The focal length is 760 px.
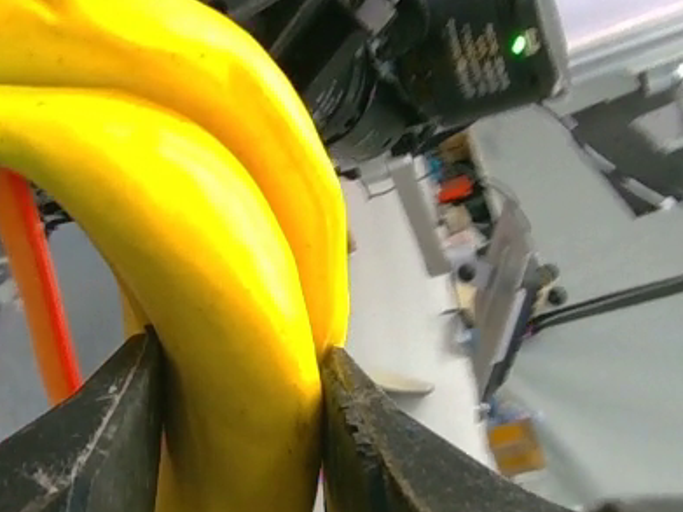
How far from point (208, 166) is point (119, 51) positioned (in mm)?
21

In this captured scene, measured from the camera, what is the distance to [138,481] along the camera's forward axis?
0.099 metres

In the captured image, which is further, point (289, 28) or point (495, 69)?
point (495, 69)

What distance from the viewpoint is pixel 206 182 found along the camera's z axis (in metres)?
0.109

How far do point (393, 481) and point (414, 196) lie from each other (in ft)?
2.969

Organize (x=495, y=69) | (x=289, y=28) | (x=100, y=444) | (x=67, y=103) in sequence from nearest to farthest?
(x=100, y=444)
(x=67, y=103)
(x=289, y=28)
(x=495, y=69)

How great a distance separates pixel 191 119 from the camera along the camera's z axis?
0.370 ft

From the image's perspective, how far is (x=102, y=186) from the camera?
0.104 meters

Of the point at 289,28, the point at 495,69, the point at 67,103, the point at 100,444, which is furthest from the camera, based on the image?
the point at 495,69

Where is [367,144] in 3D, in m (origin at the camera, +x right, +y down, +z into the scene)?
(0.010, -0.047, 0.317)

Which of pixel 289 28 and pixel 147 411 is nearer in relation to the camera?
pixel 147 411

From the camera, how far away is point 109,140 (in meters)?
0.103

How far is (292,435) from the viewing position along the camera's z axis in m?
0.120

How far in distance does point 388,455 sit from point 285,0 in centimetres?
16.9

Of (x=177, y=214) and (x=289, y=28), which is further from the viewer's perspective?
(x=289, y=28)

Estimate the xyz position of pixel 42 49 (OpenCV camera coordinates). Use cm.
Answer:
(-4.4, -3.0, 10.5)

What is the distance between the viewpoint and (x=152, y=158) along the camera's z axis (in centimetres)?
10.5

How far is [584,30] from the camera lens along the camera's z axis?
2.784ft

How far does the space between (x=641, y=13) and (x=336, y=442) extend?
2.838 feet

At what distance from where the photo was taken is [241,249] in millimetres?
112

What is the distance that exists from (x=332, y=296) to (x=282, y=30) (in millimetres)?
122

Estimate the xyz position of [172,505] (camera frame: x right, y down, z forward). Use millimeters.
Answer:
(-29, 42, 125)

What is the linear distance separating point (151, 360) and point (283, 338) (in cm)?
2.1
